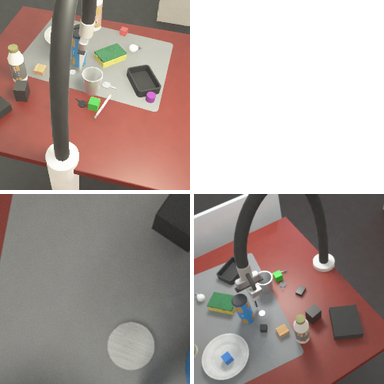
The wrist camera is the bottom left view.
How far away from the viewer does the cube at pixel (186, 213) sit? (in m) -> 0.122 metres
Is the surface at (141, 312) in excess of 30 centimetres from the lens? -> no
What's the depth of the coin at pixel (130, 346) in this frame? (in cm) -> 14.0 centimetres
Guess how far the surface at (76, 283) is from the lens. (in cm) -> 14.8 centimetres
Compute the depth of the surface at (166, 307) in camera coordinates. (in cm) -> 14.2 centimetres
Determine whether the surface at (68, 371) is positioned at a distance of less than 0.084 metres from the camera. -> no
